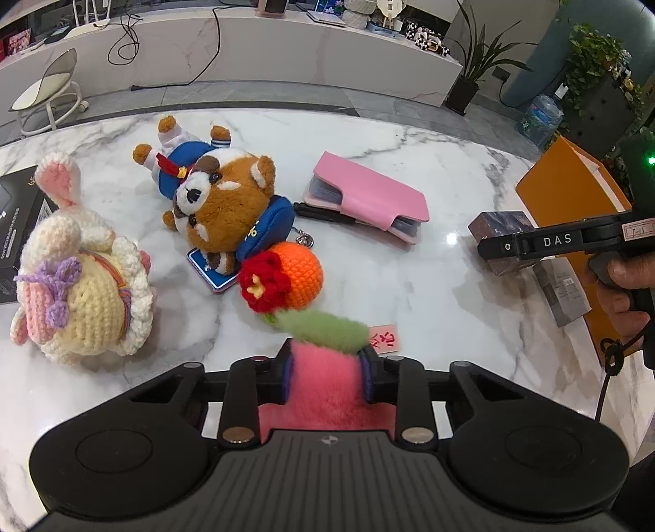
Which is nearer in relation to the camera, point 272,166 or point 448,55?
point 272,166

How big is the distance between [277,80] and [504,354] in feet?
4.39

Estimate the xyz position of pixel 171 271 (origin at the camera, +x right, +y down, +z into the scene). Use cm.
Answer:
(-10.8, -0.2, 19.1)

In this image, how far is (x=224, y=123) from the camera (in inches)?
11.19

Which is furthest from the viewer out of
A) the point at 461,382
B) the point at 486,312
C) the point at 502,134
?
the point at 502,134

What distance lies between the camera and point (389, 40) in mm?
1061

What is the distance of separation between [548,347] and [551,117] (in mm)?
2197

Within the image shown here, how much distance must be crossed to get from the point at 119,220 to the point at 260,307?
143mm

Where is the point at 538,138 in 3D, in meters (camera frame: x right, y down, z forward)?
(1.532, -1.003, 1.707)

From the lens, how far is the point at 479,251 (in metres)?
0.25

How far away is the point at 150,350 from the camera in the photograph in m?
0.16

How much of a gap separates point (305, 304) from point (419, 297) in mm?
102

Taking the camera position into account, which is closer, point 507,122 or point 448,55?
point 448,55

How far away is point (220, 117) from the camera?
0.29m

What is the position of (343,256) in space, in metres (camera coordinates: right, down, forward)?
(0.010, -0.014, 0.237)

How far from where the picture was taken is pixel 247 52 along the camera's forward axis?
969 mm

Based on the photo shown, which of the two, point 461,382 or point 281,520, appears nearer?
point 281,520

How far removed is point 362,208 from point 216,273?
0.12 meters

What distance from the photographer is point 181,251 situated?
7.91 inches

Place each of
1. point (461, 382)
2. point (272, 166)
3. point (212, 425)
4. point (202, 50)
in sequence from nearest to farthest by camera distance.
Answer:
point (461, 382), point (212, 425), point (272, 166), point (202, 50)

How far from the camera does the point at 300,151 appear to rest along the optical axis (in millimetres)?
290

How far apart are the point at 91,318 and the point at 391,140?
13.99 inches

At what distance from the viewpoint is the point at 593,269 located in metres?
0.19
